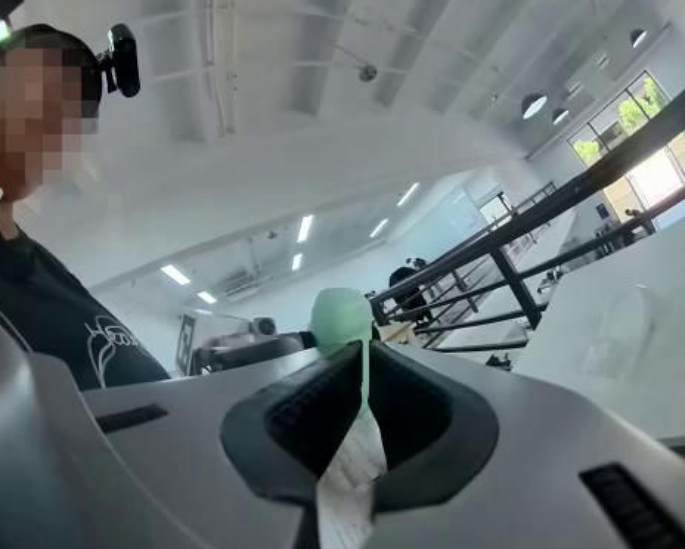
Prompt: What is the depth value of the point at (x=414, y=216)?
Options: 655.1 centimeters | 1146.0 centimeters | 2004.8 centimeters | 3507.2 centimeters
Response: 655.1 centimeters

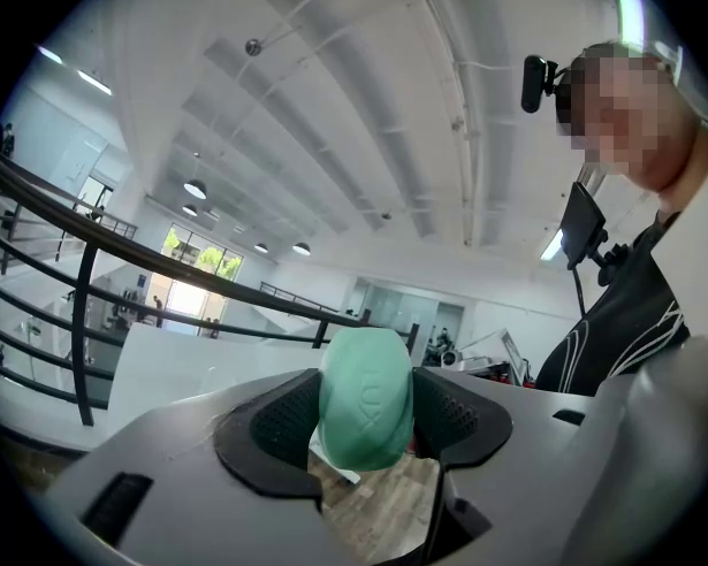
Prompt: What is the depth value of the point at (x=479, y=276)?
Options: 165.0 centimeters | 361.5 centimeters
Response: 361.5 centimeters

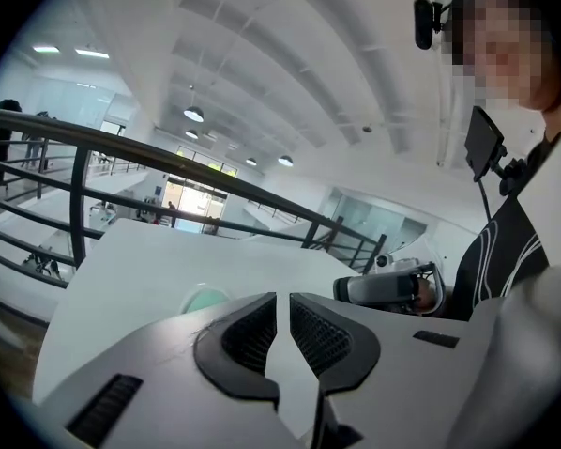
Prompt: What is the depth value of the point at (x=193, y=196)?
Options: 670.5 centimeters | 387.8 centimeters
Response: 670.5 centimeters

